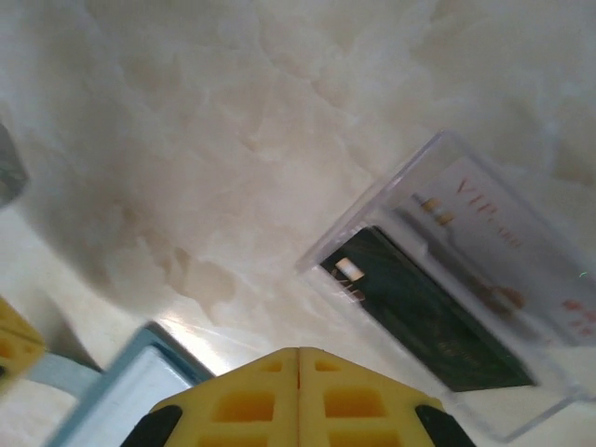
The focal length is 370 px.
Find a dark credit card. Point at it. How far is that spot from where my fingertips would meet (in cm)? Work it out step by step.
Where the fingertips would meet: at (300, 365), depth: about 9.3 cm
Dark credit card: at (389, 286), depth: about 14.6 cm
Ahead = object depth - fingertip depth = 14.6 - 9.3 = 5.3 cm
Right of the fingertips: about 3.6 cm
Down from the fingertips: about -1.2 cm
Total distance = sqrt(ahead^2 + right^2 + down^2) = sqrt(5.3^2 + 3.6^2 + (-1.2)^2) = 6.5 cm
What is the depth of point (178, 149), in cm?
19.2
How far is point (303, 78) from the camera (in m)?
0.183
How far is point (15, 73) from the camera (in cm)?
19.9
